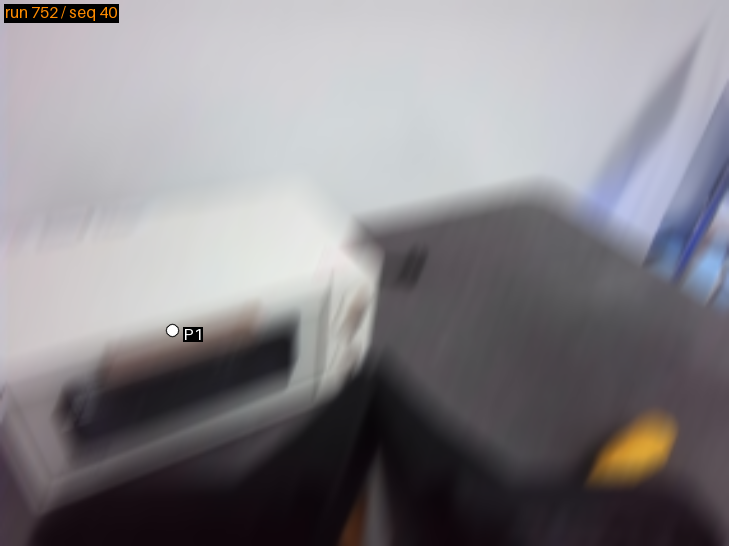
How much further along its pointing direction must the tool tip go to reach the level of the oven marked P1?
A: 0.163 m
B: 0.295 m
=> B: 0.295 m
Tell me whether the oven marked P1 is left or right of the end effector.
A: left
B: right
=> A: left
